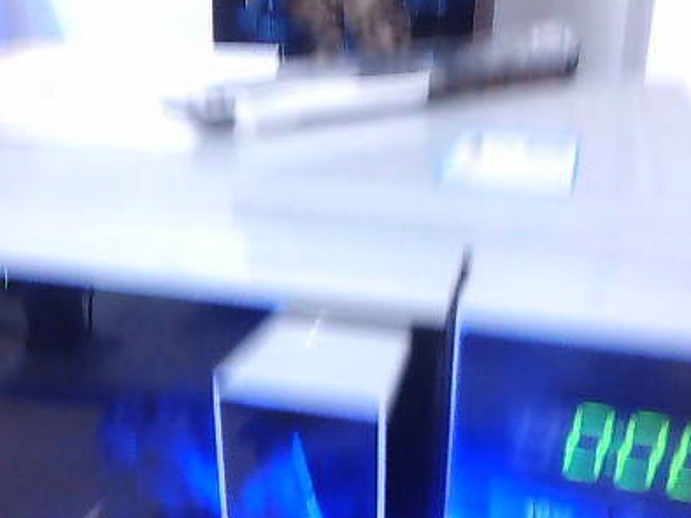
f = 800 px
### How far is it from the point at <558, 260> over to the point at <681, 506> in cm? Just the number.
6.5

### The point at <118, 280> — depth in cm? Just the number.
20.2

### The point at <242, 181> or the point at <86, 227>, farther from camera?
point at <242, 181>

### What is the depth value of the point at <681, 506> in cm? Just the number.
18.0

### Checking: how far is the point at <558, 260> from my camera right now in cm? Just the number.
20.5

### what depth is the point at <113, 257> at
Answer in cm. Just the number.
20.9

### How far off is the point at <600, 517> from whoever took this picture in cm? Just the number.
18.6

